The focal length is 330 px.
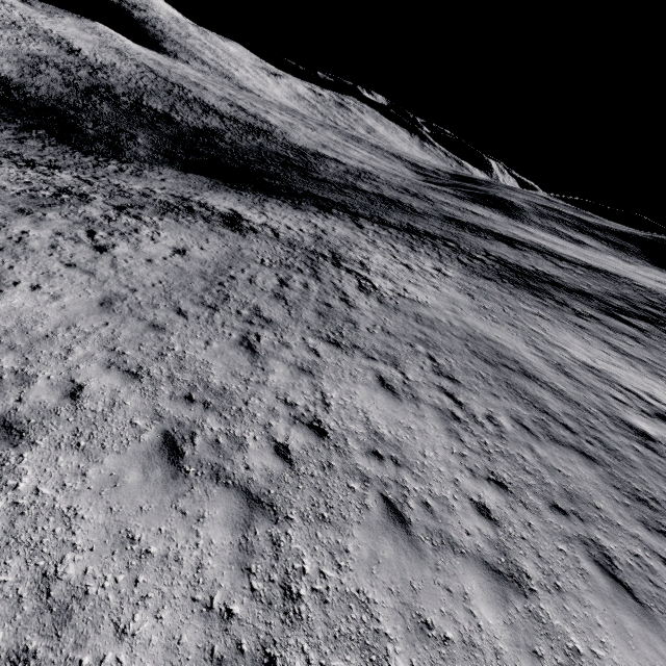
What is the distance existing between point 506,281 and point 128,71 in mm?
98269

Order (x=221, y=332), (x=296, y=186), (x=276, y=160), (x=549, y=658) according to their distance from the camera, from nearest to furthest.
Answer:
(x=549, y=658) < (x=221, y=332) < (x=296, y=186) < (x=276, y=160)

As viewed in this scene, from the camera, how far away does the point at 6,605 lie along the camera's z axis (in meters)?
3.56

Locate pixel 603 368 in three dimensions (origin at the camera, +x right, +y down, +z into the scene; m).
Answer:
(13.34, 1.77, 16.45)

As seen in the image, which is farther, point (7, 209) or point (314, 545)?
point (7, 209)

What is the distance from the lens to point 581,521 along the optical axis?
7055mm

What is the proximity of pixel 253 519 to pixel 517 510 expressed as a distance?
17.6 ft

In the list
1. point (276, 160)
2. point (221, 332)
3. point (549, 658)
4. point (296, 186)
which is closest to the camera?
point (549, 658)

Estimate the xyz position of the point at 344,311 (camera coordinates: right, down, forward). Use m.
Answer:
(0.49, -0.88, 13.73)

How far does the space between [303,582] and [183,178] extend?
4464cm

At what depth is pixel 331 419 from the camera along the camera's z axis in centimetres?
765

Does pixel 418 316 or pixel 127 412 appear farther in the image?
pixel 418 316

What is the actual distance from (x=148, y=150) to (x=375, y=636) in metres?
59.3

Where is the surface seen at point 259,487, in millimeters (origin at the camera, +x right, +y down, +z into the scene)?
(-1243, 2618, 5641)

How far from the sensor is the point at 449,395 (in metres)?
10.1

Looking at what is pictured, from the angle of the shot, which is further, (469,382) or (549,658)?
(469,382)

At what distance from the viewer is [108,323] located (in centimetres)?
860

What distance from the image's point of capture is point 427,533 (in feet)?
19.0

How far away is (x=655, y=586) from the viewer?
6172mm

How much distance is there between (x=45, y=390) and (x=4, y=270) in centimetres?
602

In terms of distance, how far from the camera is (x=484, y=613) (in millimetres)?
4891

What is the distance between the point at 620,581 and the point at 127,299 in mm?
13233

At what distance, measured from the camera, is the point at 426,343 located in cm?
1305
